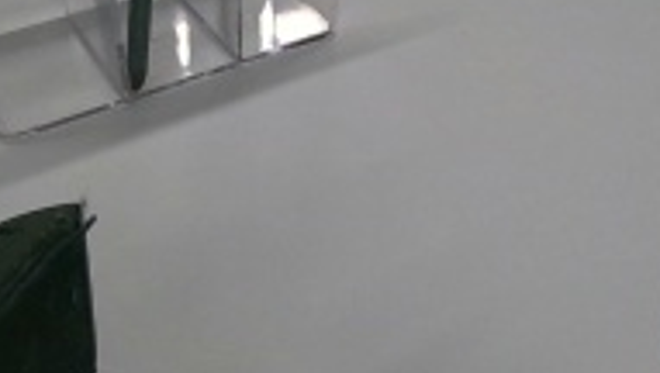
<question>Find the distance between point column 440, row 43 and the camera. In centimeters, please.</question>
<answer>Approx. 28.1 centimeters</answer>
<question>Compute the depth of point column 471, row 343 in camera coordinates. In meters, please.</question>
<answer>Approx. 0.190 meters</answer>
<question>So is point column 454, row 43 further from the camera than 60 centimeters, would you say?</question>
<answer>No</answer>
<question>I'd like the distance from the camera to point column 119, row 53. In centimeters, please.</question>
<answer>Approx. 23.2 centimeters</answer>
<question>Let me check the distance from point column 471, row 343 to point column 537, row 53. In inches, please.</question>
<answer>Approx. 5.2 inches</answer>
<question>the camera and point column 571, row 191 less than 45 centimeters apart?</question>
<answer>Yes</answer>
